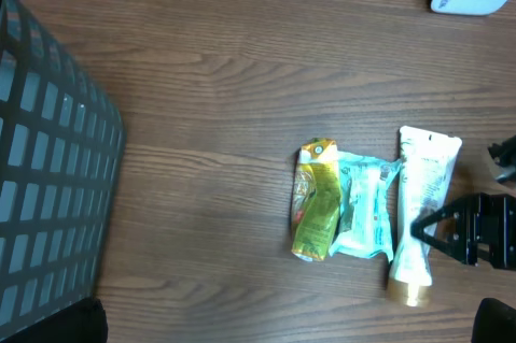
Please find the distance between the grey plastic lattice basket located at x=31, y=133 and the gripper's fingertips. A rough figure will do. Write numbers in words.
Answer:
twenty-three centimetres
